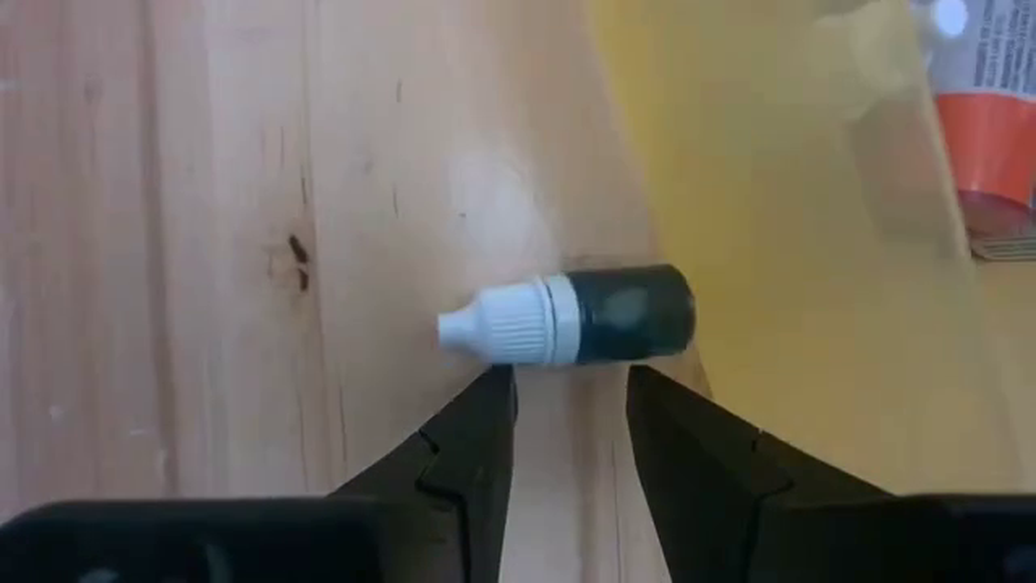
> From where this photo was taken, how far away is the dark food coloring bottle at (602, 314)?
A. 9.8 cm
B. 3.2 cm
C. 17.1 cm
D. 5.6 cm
A
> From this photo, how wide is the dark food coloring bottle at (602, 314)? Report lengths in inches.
0.7 in
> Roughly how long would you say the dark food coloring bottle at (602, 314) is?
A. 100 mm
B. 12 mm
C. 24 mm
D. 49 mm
D
